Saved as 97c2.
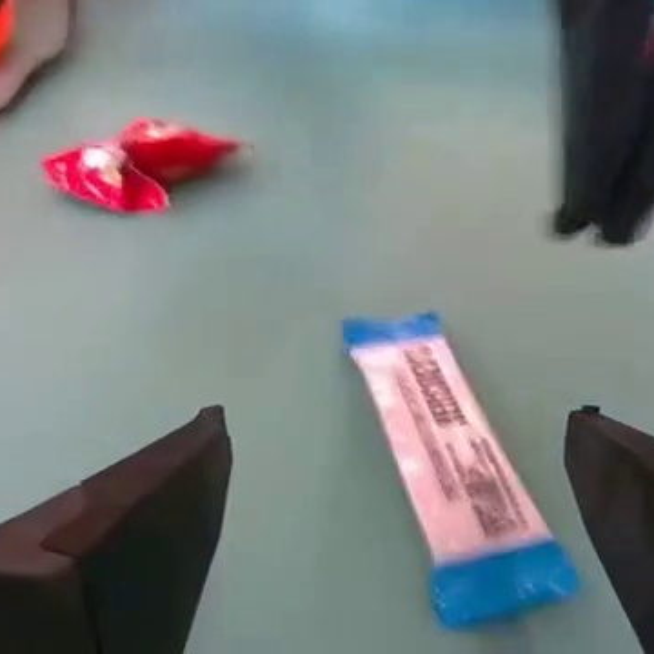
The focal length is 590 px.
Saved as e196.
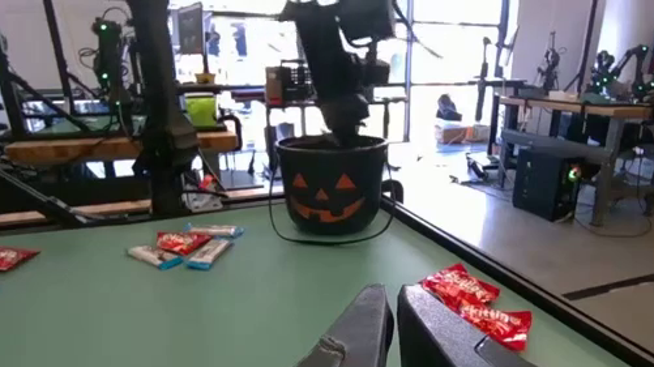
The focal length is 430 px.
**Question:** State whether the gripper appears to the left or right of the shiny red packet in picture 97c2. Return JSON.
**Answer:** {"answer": "right"}

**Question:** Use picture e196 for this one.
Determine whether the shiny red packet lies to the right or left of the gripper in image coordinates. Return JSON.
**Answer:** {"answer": "right"}

